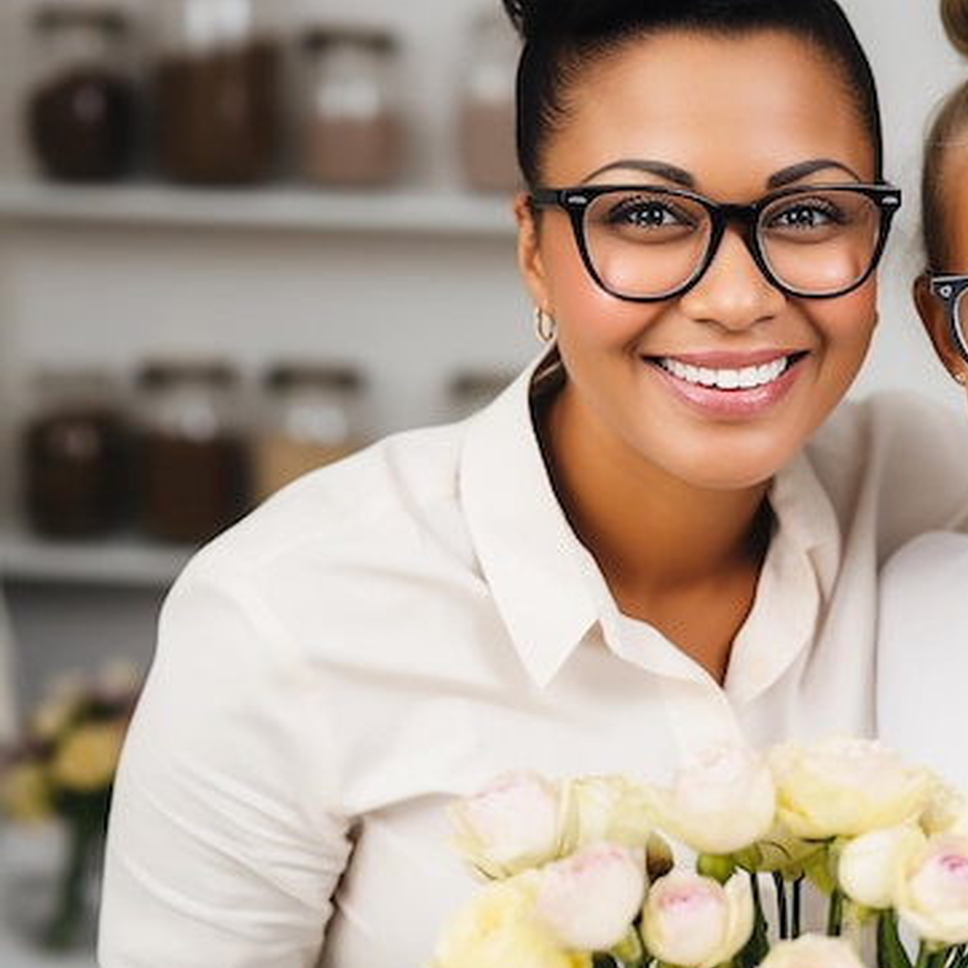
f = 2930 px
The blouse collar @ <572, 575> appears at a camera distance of 1.26 m.
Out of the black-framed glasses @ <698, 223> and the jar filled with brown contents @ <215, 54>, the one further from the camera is the jar filled with brown contents.
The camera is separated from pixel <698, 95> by 1.19 m.
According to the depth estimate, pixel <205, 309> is 2.15 m from the camera.
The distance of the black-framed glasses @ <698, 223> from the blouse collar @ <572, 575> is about 0.17 m.
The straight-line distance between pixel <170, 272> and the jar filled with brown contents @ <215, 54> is 0.20 m.
